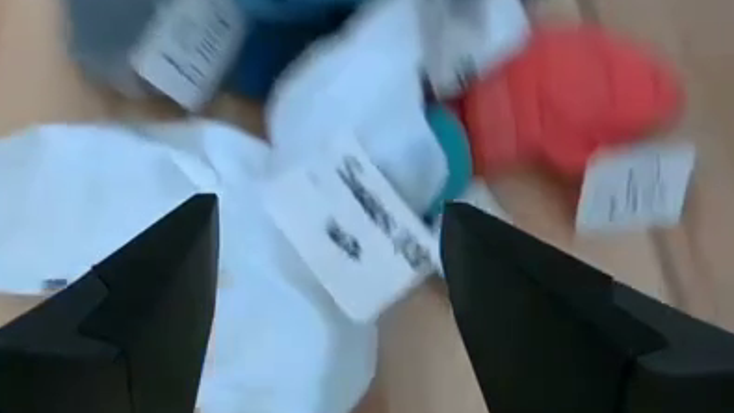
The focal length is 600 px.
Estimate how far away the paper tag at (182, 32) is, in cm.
25.4
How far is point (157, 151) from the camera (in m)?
0.242
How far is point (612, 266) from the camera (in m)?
0.247
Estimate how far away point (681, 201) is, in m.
0.255
